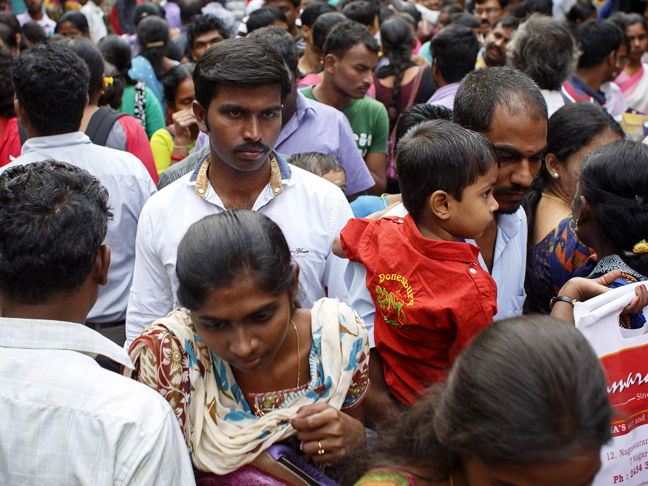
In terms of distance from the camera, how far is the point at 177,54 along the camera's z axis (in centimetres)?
663

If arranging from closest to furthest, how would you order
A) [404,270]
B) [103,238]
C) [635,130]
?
[103,238] → [404,270] → [635,130]

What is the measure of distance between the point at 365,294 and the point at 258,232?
0.64 meters

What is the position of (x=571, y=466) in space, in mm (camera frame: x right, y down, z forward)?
(403, 364, 1103)

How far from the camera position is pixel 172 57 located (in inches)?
253

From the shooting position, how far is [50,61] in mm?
2830

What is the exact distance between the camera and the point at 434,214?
2.02 meters

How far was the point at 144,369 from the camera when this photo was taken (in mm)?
1627

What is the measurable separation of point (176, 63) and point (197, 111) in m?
4.24

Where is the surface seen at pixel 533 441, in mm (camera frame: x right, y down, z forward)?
(331, 314, 1067)

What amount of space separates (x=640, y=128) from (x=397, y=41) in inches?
77.5

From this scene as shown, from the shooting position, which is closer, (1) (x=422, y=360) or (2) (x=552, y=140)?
(1) (x=422, y=360)

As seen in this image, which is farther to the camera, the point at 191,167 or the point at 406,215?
the point at 191,167

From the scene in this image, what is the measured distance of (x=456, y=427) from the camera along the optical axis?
1.17 m

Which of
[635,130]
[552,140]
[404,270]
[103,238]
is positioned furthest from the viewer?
[635,130]

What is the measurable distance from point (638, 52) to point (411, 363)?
550 cm

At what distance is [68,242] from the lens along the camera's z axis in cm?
145

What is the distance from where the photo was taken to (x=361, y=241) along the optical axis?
2.09 meters

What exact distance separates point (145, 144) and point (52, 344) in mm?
2520

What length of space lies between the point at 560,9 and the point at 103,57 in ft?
27.2

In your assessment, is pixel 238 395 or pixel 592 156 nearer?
pixel 238 395

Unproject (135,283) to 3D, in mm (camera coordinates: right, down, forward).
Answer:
(-647, 138, 2233)

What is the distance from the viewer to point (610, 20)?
21.0 feet
